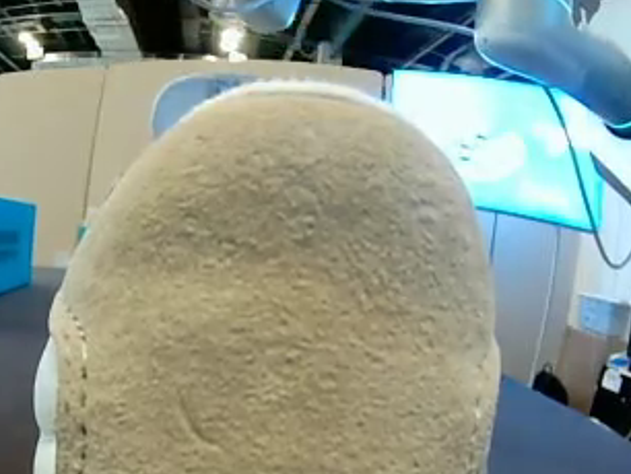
Query: Estimate the distance between the camera and the spot at pixel column 479, row 124. Answer in m.
Result: The depth is 1.91 m.
Query: Need depth of the spot at pixel column 518, row 244 from the camera. Answer in m.
Result: 2.45 m or so.
Query: From where the camera is, is the spot at pixel column 318, row 69 the more distant one compared to the spot at pixel column 487, row 137? (yes/no)
Result: Yes
Query: What's the range from the camera to the spot at pixel column 557, row 374, in m?
Result: About 2.56 m from the camera.
